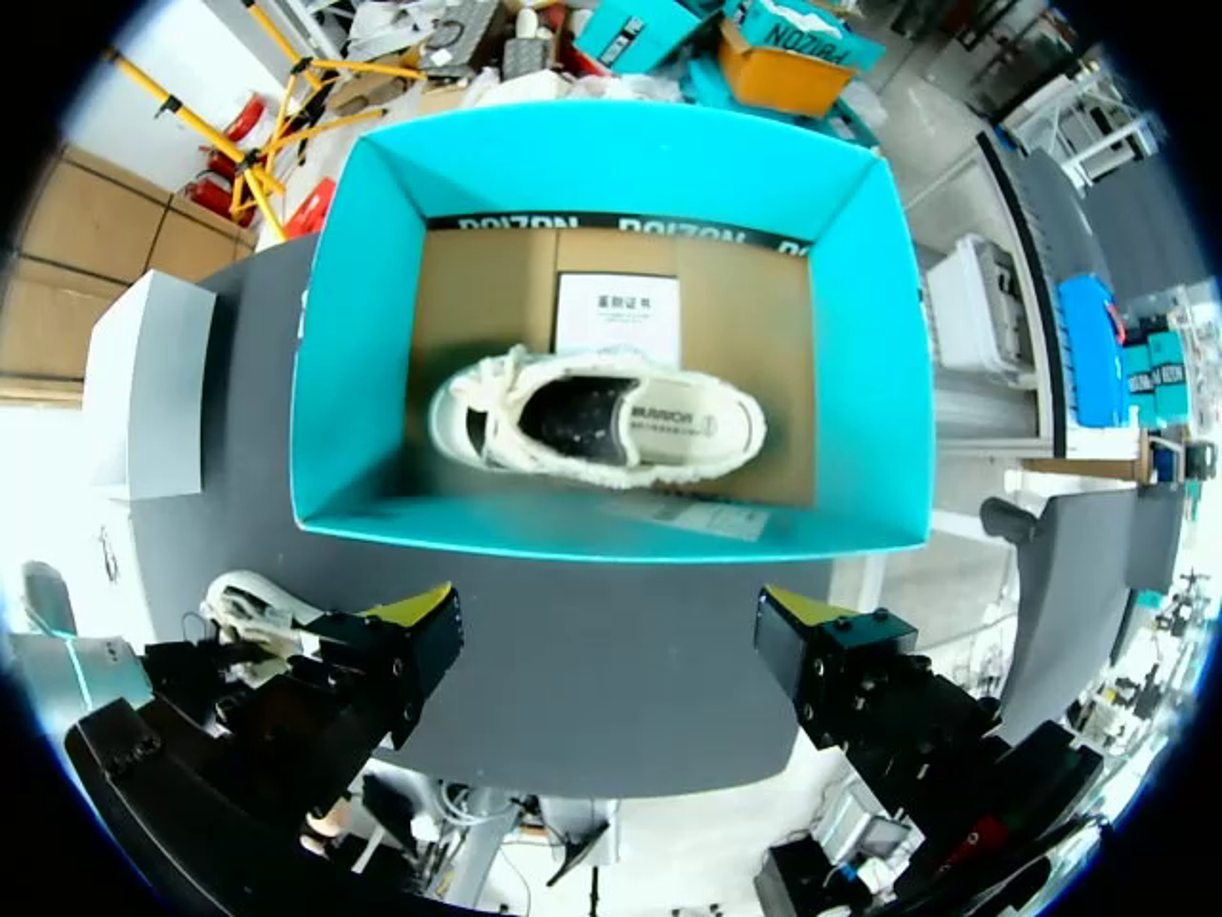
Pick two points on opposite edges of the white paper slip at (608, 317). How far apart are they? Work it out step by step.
True size ≈ 10.8 cm
Edges: (558, 313), (678, 323)
Size in the image = √((678 - 558)² + (323 - 313)²) = 120 px
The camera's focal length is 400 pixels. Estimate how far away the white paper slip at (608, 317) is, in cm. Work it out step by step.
Depth = focal length · true size / size in the image = 400 · 10.8 / 120 = 36.0 cm
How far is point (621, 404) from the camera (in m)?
0.256
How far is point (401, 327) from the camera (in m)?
0.321
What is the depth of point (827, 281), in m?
0.310
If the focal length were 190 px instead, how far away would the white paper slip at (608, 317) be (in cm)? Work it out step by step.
Depth = focal length · true size / size in the image = 190 · 10.8 / 120 = 17.1 cm
